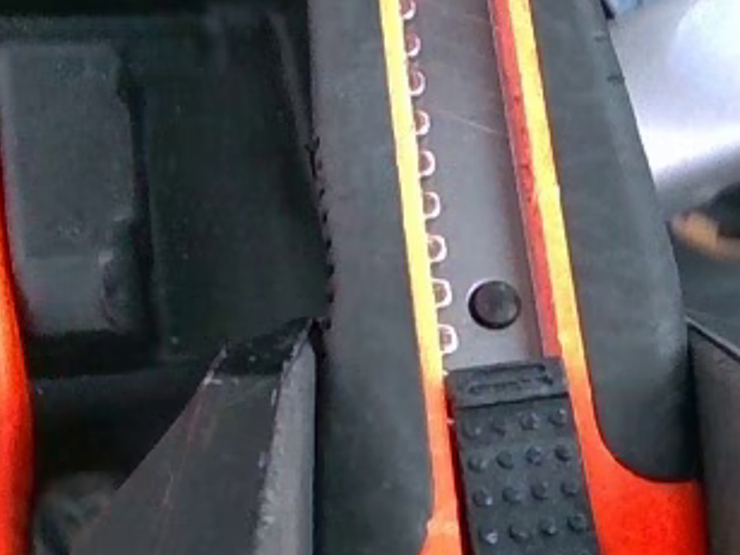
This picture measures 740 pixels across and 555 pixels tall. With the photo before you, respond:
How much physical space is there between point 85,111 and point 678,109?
11.19 inches

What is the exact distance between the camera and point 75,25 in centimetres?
17.4

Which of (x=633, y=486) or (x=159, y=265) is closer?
(x=633, y=486)

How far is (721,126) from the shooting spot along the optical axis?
35.7 centimetres

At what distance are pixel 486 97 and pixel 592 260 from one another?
0.025 metres

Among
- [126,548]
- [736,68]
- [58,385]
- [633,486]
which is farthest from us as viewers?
[736,68]

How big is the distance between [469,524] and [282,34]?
11.8 cm

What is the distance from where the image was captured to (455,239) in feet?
0.340

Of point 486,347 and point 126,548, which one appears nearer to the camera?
point 126,548

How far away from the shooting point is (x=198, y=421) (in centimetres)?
7.8

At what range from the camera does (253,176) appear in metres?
0.162

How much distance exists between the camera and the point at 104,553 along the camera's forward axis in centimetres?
6.6

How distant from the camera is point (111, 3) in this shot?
0.174 m

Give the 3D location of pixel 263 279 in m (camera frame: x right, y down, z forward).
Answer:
(-0.017, 0.000, 0.153)

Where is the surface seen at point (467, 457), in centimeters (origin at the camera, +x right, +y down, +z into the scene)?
(0.9, 1.7, 8.8)

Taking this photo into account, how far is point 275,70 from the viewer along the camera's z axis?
0.577 feet

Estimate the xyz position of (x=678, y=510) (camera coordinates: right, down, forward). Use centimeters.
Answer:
(2.9, 2.2, 8.7)

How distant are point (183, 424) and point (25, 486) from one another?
57 mm

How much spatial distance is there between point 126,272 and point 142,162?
0.075 ft

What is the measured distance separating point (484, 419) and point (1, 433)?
67 millimetres

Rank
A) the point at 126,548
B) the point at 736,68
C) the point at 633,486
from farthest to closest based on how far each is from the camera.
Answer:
the point at 736,68, the point at 633,486, the point at 126,548

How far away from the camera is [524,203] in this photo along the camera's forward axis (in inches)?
4.13
